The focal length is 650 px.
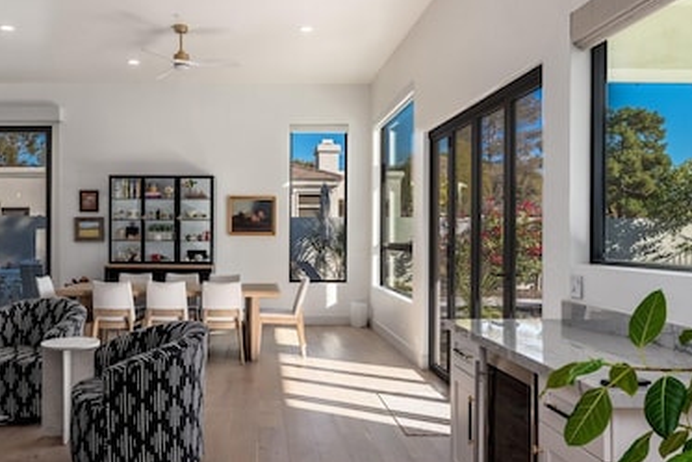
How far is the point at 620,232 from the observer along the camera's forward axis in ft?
10.4

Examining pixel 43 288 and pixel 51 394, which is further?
pixel 43 288

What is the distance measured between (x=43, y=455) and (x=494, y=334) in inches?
104

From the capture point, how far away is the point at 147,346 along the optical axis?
12.4 ft

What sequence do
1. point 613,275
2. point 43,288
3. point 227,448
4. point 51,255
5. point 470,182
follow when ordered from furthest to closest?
point 51,255, point 43,288, point 470,182, point 227,448, point 613,275

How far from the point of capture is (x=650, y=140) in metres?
3.00

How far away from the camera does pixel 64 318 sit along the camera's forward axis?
15.0 feet

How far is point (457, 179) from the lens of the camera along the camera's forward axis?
5.57 meters

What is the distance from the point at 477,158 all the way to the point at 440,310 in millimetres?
1620

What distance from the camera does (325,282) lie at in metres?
8.95

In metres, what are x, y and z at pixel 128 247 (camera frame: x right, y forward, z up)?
(-2.93, 8.53, -0.23)

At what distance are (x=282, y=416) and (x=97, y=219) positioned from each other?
5048mm

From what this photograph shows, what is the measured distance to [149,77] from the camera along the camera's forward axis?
821 centimetres

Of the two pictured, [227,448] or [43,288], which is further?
[43,288]

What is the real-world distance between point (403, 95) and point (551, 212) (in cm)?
370

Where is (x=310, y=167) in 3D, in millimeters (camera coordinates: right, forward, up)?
(-503, 8977, 864)

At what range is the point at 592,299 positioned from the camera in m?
3.16

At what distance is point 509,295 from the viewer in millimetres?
4333

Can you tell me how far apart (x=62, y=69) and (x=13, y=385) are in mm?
4886

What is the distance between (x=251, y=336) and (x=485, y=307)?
2569 millimetres

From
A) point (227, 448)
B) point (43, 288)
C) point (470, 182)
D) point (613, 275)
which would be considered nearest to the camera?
point (613, 275)

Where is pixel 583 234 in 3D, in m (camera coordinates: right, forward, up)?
(1.13, 3.36, -0.02)
